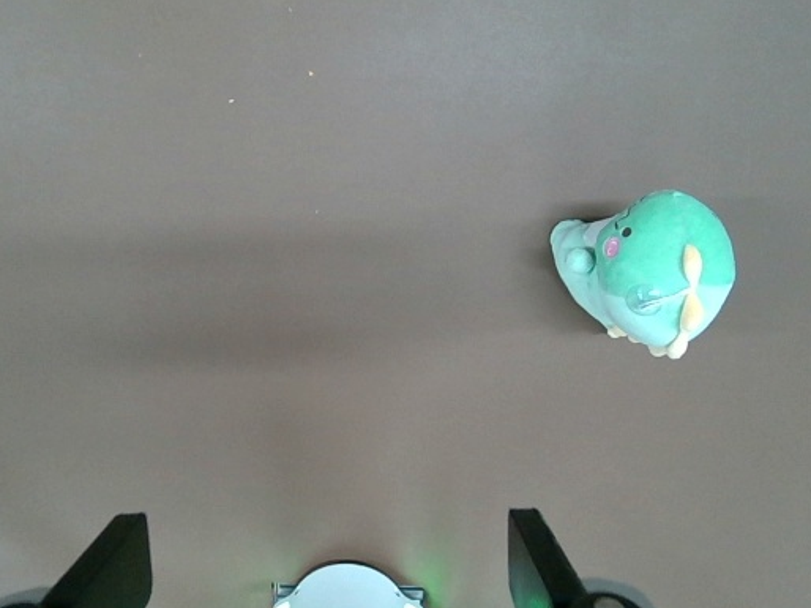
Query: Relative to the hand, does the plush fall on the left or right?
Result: right
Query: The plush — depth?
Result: 0.464 metres
